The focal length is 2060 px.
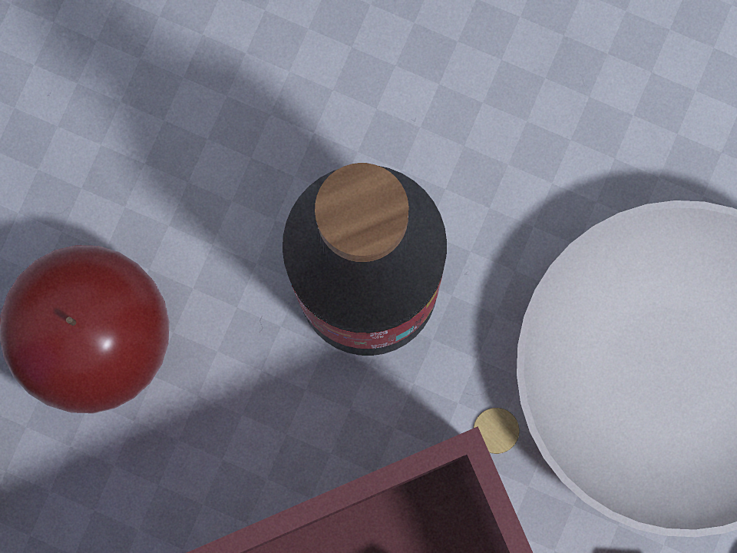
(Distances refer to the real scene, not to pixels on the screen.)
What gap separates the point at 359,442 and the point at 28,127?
19.9 centimetres

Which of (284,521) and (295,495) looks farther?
(295,495)

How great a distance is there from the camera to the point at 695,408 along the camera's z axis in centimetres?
87.7

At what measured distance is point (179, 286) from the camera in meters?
0.889

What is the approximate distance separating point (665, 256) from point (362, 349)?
0.447 feet

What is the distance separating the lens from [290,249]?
2.434 feet

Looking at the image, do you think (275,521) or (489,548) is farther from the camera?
(489,548)

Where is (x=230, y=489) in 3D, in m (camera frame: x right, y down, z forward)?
(-0.059, 0.091, 0.879)

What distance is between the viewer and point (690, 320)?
88.1cm

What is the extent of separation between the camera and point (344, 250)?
0.657 m

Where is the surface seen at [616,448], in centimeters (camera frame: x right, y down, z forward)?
(10.5, 7.3, 87.2)

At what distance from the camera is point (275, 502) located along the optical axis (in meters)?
0.878

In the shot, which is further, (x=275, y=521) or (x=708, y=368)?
(x=708, y=368)

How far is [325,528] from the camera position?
87.4 cm

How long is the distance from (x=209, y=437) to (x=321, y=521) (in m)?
0.060

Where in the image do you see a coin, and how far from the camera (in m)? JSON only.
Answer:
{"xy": [497, 429], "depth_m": 0.879}

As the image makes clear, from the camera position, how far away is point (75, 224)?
2.927 ft

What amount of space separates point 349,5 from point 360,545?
23.4cm
